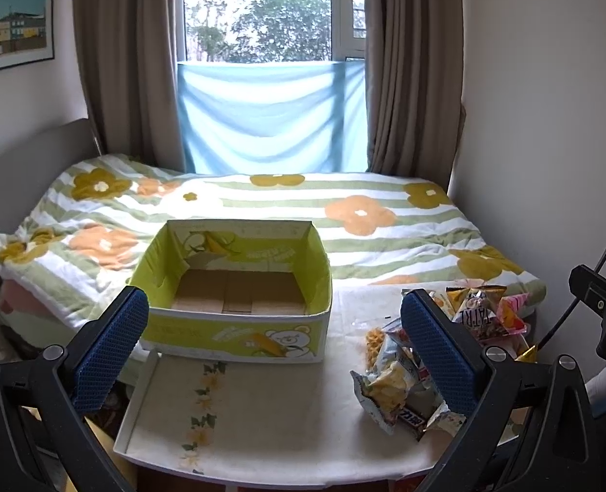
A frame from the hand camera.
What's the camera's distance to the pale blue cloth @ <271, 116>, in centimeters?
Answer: about 143.4 cm
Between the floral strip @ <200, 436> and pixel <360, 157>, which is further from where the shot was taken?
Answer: pixel <360, 157>
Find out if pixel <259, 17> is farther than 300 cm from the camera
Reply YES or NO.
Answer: NO
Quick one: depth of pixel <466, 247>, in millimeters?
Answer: about 956 mm
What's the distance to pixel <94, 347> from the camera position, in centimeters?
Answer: about 7.6 cm
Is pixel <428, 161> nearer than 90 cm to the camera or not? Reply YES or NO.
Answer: NO
